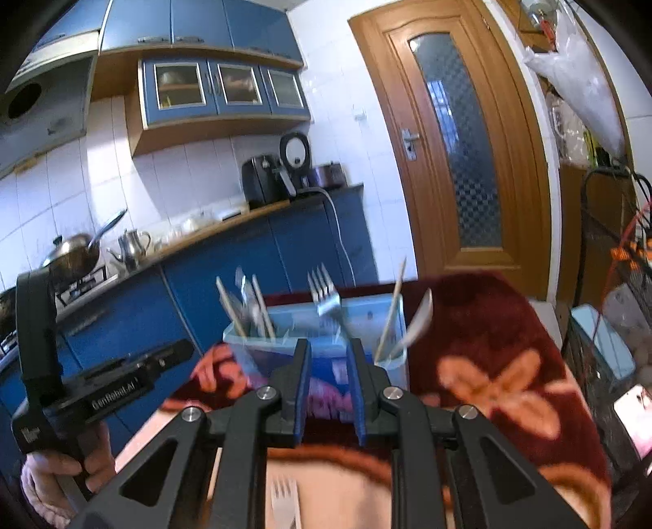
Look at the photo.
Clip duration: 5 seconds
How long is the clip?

5 seconds

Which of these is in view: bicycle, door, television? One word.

Door

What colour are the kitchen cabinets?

The kitchen cabinets are blue.

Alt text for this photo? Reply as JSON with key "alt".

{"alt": "A robot gripper facing a basket of cutlery on a patterned blanket in a kitchen"}

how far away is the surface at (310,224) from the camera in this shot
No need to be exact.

I'd say 114 cm.

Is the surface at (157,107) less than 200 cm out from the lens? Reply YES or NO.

YES

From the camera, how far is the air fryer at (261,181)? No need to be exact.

Somewhere near 114 cm.

